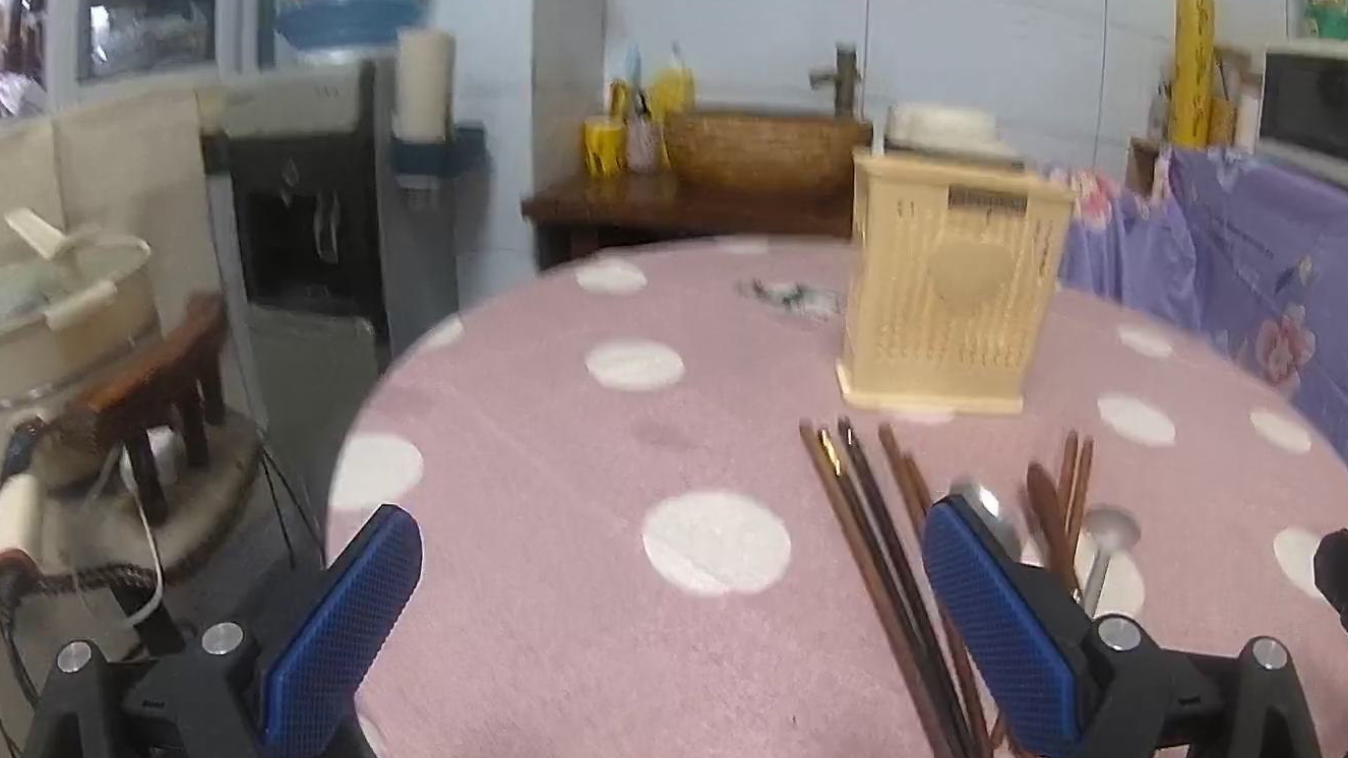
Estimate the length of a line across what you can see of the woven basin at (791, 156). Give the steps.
True size: about 13.4 cm
Edges: (763, 196), (769, 113)
Size in the image = sqrt((769 - 763)^2 + (196 - 113)^2) = 83 px
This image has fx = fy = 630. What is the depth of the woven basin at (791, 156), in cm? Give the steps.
Distance from the camera = focal length * true size / size in the image = 630 * 13.4 / 83 = 101.7 cm
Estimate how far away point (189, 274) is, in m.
0.81
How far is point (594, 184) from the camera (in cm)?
114.8
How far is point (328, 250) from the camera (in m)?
0.89
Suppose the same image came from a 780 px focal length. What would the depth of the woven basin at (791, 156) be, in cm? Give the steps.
Distance from the camera = focal length * true size / size in the image = 780 * 13.4 / 83 = 125.9 cm
